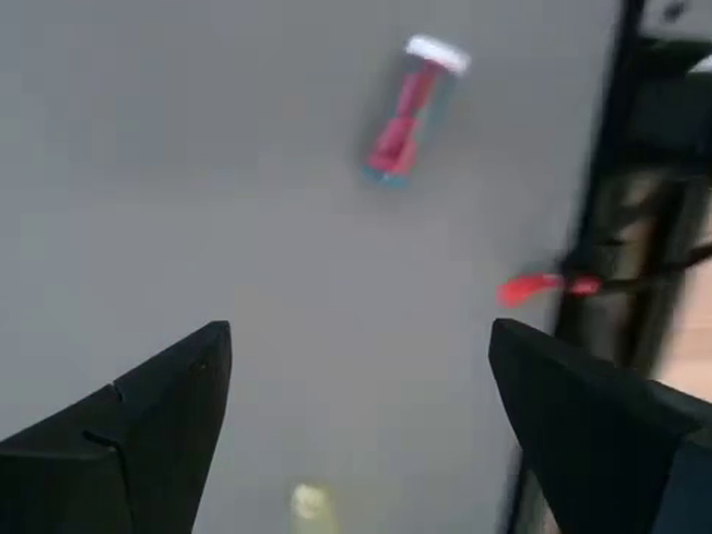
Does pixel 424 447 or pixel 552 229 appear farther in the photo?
pixel 424 447

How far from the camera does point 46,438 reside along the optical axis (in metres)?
0.057

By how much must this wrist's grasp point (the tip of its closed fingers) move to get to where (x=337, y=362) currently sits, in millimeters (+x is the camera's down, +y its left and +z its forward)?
(35, 14, 161)

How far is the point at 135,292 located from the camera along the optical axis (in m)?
0.227

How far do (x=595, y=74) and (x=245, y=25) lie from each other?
16.9 centimetres

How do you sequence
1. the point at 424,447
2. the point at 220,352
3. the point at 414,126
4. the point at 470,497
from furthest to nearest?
the point at 470,497, the point at 424,447, the point at 414,126, the point at 220,352

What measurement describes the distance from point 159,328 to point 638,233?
0.264m

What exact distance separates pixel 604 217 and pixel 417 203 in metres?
0.106

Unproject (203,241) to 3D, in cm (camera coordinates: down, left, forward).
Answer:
(-1.2, 7.3, 22.6)

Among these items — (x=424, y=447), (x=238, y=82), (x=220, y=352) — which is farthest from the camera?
(x=424, y=447)

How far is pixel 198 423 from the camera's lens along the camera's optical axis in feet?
0.273

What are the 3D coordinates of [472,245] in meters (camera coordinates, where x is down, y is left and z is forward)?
(-0.012, -0.062, 0.262)

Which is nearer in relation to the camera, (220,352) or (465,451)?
(220,352)

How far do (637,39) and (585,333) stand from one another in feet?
0.518

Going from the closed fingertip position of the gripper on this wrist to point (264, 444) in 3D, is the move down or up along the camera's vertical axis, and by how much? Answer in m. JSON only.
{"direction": "down", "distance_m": 0.086}

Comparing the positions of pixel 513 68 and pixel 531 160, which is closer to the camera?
pixel 513 68

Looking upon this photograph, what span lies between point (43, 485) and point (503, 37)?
0.239 meters

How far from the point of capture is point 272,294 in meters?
0.245

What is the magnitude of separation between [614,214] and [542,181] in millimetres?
48

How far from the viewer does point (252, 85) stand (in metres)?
0.205

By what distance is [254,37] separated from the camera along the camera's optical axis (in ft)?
0.649

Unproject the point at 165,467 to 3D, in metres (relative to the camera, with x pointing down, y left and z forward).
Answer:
(0.030, 0.029, 0.071)

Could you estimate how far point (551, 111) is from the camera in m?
0.243

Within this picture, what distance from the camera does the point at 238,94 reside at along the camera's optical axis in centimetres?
20.5

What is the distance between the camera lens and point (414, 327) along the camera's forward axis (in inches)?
10.78

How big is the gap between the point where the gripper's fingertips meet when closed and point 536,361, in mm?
36

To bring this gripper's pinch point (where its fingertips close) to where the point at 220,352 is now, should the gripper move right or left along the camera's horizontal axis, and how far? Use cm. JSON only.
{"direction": "left", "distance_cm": 3.0}
